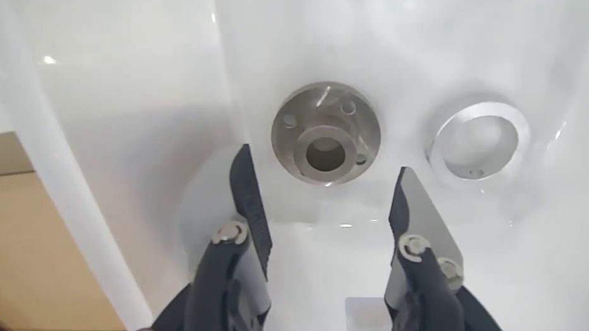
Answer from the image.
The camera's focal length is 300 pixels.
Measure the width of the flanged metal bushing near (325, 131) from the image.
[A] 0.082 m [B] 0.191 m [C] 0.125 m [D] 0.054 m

[D]

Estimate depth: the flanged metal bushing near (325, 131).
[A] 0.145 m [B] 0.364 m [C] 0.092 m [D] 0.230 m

[A]

